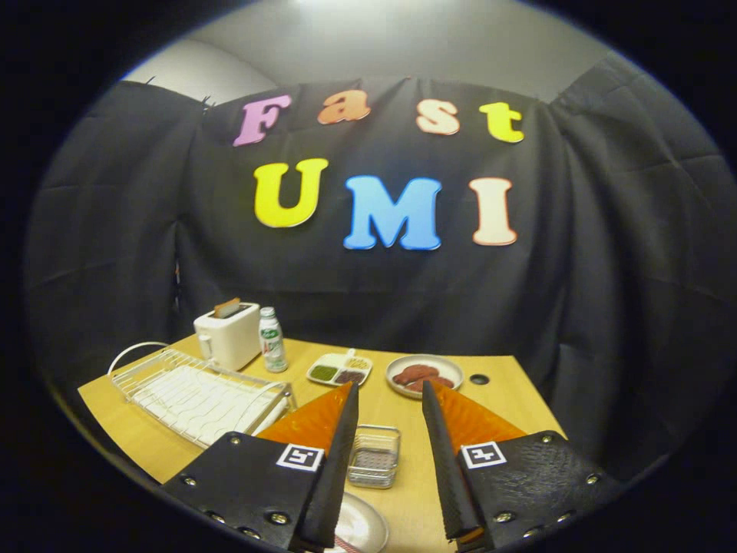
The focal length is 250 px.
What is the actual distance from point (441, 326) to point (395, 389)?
0.422 m

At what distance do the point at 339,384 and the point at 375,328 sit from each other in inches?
15.36

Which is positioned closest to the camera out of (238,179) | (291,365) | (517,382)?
(517,382)

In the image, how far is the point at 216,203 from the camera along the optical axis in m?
0.907

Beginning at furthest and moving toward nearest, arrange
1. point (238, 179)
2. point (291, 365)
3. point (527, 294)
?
point (238, 179) > point (527, 294) > point (291, 365)

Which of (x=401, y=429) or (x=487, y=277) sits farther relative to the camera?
(x=487, y=277)

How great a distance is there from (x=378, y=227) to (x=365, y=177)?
22.5 centimetres

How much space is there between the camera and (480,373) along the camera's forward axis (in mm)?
609

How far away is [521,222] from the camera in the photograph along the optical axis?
30.73 inches

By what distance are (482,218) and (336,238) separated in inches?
21.09

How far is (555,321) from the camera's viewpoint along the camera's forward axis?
757mm

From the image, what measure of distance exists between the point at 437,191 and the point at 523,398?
809 millimetres

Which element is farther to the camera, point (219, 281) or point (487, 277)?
point (219, 281)

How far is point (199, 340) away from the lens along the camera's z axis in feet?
1.735

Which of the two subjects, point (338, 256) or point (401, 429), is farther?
point (338, 256)

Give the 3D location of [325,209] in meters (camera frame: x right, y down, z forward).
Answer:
(-0.163, -0.284, 0.891)

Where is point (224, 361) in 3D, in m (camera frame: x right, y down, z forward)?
(-0.384, 0.246, 0.547)

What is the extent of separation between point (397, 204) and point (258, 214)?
54.3 cm

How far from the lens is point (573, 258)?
0.704 meters

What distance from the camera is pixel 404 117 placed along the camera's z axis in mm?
824

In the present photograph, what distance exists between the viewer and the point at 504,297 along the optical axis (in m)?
0.816

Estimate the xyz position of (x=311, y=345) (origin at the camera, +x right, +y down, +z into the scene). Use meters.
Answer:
(-0.198, 0.264, 0.812)

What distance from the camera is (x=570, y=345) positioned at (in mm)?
688
